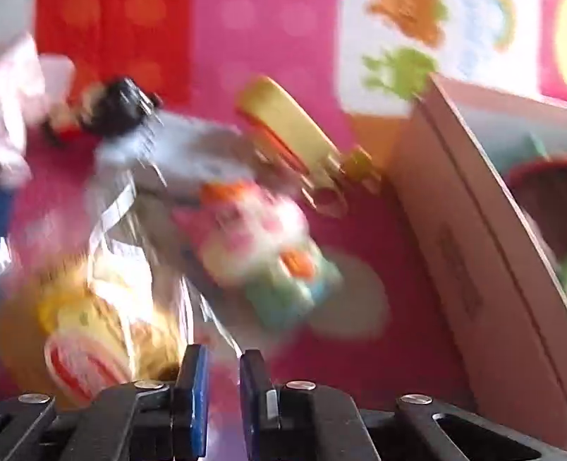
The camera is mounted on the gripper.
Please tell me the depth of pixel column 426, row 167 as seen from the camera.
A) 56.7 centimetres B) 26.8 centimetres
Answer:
B
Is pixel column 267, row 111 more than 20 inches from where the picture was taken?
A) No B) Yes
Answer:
A
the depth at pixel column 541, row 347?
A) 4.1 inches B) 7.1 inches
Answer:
B
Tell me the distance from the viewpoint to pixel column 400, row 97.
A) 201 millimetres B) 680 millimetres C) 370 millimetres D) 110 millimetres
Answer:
C
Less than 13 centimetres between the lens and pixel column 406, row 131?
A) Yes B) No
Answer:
B
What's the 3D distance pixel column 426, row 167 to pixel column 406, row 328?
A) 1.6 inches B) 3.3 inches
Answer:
B
